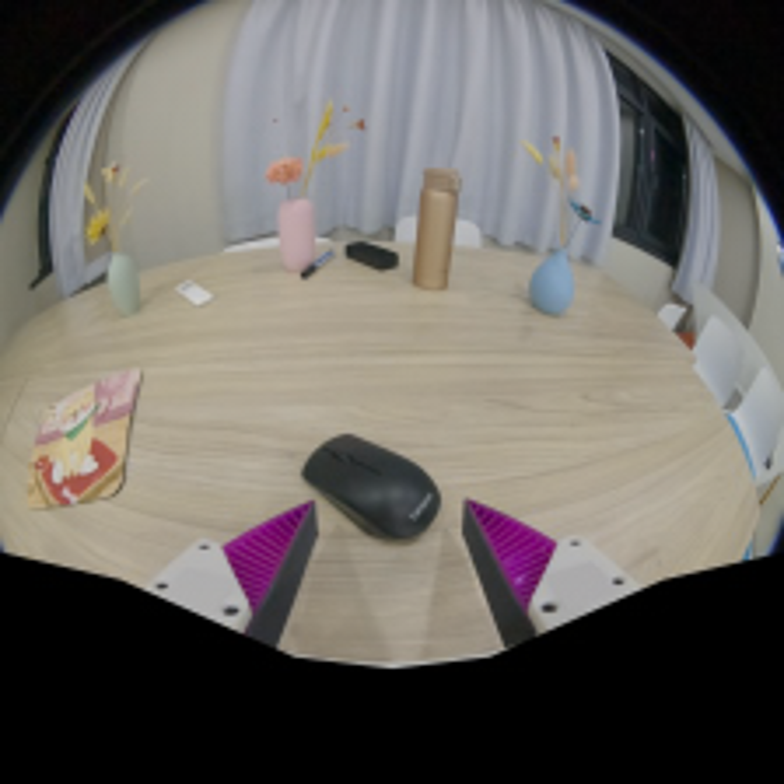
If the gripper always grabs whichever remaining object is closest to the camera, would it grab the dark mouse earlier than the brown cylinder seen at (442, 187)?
yes
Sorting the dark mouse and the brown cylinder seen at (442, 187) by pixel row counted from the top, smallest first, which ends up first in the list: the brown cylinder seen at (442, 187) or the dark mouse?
the brown cylinder
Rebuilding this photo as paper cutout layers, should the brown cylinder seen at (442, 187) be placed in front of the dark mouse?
no
